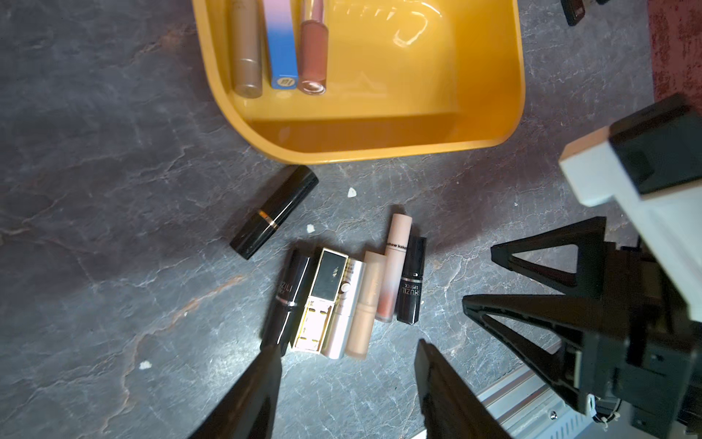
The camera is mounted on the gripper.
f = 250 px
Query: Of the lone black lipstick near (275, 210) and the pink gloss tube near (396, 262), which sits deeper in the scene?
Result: The pink gloss tube
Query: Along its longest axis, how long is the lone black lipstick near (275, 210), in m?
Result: 0.079m
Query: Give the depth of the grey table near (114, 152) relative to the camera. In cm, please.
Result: 16.4cm
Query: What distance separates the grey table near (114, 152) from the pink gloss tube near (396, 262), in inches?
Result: 8.8in
